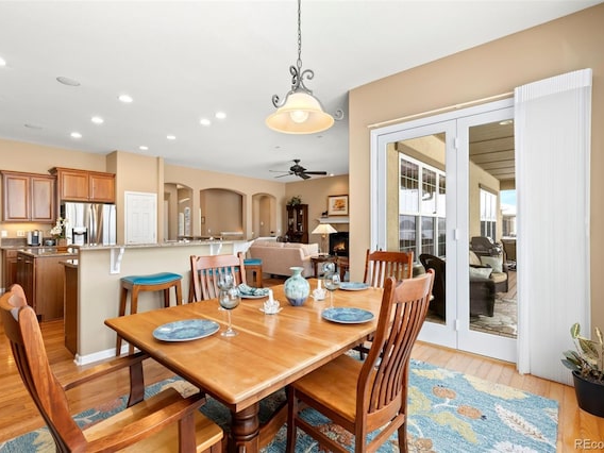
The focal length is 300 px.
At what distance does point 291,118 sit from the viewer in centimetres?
212

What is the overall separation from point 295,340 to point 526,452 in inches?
57.5

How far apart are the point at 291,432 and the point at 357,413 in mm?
494

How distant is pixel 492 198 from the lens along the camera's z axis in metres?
2.78

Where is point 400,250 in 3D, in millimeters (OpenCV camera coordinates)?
(1093, 266, 3337)

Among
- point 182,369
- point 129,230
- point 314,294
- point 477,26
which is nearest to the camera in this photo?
point 182,369

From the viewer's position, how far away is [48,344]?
3245mm

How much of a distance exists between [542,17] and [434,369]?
2.96m

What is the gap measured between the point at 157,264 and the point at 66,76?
2.27 meters

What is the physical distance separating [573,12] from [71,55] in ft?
14.2

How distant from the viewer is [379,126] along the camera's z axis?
333 cm

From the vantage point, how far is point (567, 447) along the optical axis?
5.43 feet

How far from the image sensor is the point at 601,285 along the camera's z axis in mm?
2193

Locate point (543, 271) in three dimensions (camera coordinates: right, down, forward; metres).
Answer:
(1.93, 0.36, 2.39)

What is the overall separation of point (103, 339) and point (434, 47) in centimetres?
416

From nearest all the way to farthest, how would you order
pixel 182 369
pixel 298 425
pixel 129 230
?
pixel 182 369
pixel 298 425
pixel 129 230

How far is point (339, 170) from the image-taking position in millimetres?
8949

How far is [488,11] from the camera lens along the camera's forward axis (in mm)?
2303

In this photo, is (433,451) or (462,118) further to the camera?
(462,118)

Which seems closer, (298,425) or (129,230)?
(298,425)

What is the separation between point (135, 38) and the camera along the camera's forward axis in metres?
2.64

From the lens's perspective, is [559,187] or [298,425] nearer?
[298,425]

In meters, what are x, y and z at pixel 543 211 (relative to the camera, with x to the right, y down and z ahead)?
(1.93, -0.12, 2.39)
